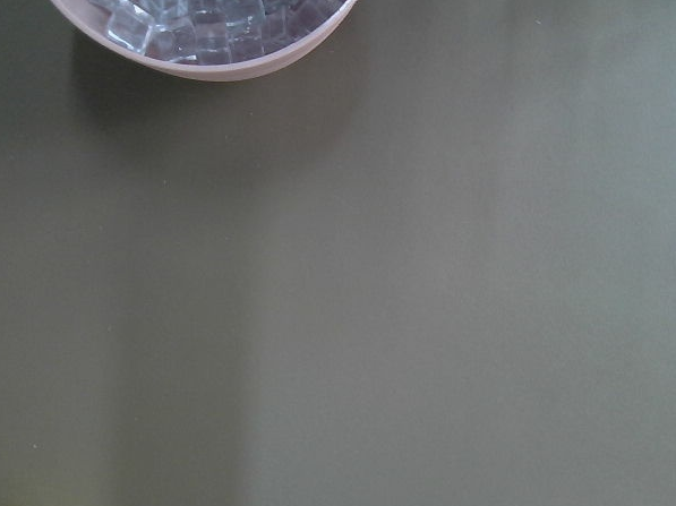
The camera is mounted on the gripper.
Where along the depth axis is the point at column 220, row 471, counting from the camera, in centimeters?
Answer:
36.2 cm or so.
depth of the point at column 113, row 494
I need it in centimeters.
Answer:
Looks like 35.9 cm.
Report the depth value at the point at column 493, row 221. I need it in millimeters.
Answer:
Depth: 369 mm.
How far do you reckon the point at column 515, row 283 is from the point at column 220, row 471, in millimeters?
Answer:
That's roughly 244 mm.
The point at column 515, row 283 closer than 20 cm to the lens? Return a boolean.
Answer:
false
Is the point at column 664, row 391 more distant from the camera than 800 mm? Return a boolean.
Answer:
false
